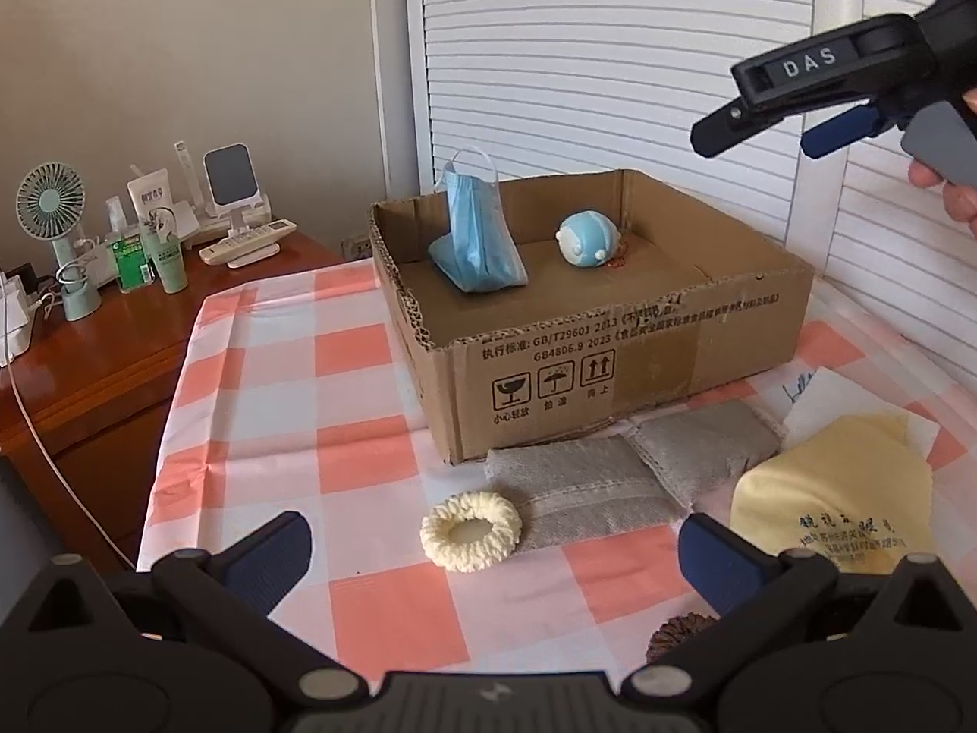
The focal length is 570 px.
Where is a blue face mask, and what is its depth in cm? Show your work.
Position in the image: (478, 256)
Endpoints: (448, 163), (486, 291)
Size in pixels = √((486 - 448)² + (291 - 163)²) = 134 px
True size ≈ 9.9 cm
Distance = focal length × true size / size in pixels = 570 × 9.9 / 134 = 42.1 cm
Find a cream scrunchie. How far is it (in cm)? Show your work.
Position in the image: (461, 557)
Endpoints: (425, 551), (515, 512)
Size in pixels = √((515 - 425)² + (551 - 512)²) = 98 px
True size ≈ 4.5 cm
Distance = focal length × true size / size in pixels = 570 × 4.5 / 98 = 26.2 cm
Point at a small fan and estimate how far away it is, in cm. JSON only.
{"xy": [52, 190], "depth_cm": 52.1}
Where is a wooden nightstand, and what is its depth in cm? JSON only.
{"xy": [98, 379], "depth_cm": 48.3}
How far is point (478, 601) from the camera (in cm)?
23.8
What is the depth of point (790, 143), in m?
0.503
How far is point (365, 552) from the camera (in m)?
0.261
